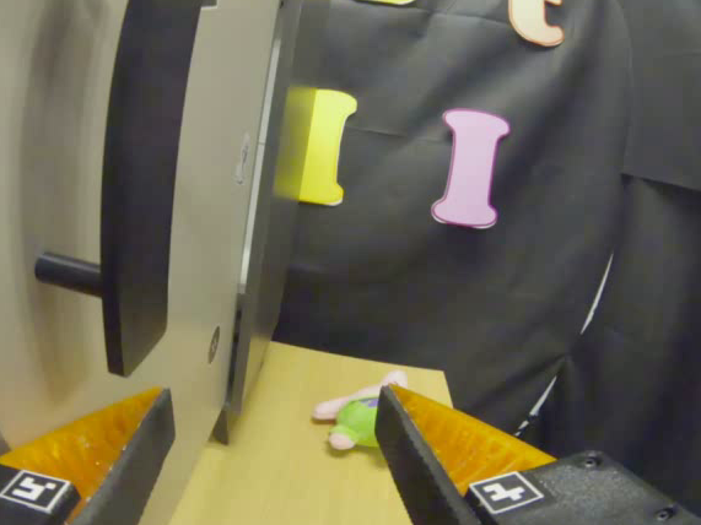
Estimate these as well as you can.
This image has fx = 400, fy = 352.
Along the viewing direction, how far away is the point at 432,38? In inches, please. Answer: Looking through the camera, the point at 432,38 is about 29.5 inches away.
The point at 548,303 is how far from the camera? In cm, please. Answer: The camera sees the point at 548,303 at a depth of 89.8 centimetres.
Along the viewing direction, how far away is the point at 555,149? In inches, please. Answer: The point at 555,149 is at a depth of 31.1 inches.
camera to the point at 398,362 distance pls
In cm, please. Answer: The point at 398,362 is at a depth of 97.9 centimetres.
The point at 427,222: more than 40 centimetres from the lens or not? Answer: yep
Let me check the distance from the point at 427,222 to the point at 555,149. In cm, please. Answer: distance from the point at 427,222 to the point at 555,149 is roughly 36.9 centimetres
